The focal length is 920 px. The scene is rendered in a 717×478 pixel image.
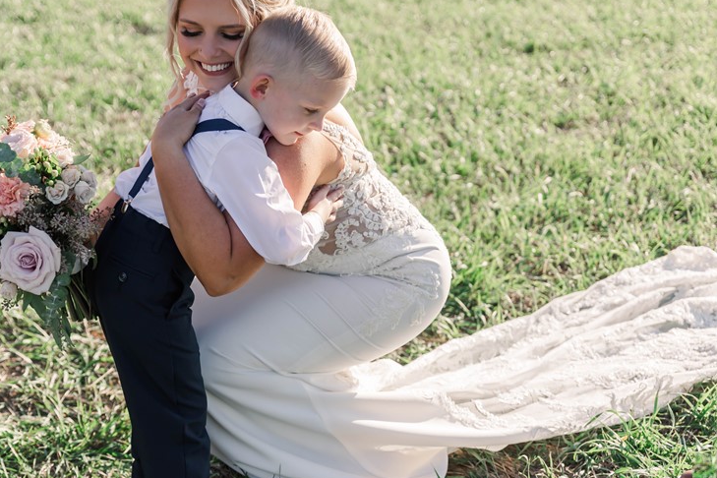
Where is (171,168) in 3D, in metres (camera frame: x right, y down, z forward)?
(-0.58, -0.22, 2.85)

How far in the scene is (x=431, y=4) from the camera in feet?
27.9

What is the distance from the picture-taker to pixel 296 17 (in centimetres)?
279

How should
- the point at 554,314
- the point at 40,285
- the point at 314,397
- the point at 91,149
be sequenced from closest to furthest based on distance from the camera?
the point at 40,285, the point at 314,397, the point at 554,314, the point at 91,149

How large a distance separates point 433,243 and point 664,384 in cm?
118

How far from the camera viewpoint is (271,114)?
2.85 metres

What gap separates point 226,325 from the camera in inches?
132

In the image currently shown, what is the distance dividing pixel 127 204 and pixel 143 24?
17.6ft

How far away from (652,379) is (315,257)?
156 cm

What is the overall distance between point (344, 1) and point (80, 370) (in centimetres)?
532

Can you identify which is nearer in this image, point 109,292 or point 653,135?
point 109,292

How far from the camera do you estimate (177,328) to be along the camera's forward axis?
299 cm

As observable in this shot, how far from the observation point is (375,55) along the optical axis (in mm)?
7404

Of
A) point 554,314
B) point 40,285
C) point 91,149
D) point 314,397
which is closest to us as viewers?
point 40,285

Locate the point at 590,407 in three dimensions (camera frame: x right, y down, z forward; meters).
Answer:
(0.94, 0.68, 3.82)

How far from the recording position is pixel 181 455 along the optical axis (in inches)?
120

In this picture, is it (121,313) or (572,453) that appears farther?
(572,453)

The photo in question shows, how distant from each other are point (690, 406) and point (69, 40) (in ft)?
18.7

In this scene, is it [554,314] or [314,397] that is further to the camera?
[554,314]

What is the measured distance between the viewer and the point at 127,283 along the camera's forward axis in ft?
9.73

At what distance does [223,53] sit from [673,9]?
19.8ft

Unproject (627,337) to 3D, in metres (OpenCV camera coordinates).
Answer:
(1.20, 0.44, 4.22)

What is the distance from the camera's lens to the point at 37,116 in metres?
6.35
